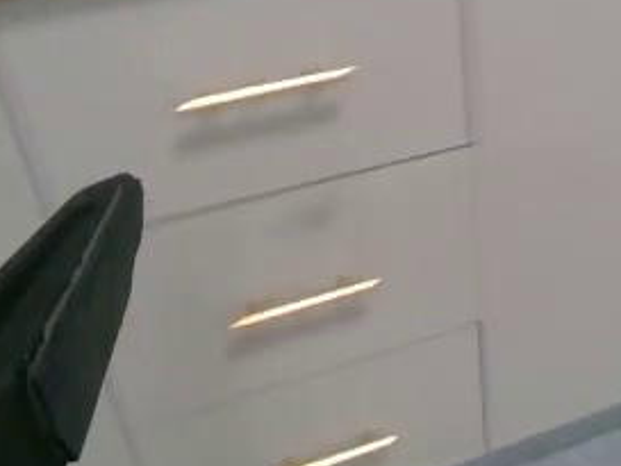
1. How far is the spot at [576, 53] from where the picture was taken in cm? Leave out the unit.
68.3
2. what is distance of the spot at [178, 28] to the camera
(Unit: cm) Leave out the unit.
57.6
3. How far is it from the spot at [360, 210] over to the spot at [419, 346] in cm? Leave out the unit.
19.3
4. distance camera the spot at [558, 373]
(Unit: cm) Leave out the unit.
89.8
5. how far apart the spot at [558, 373] and the spot at [178, 28]
(Unit: cm) Leave out the unit.
61.6
6. What's the straight distance from the spot at [146, 285] over to the spot at [576, 53] in cm? Leave out the unit.
45.4
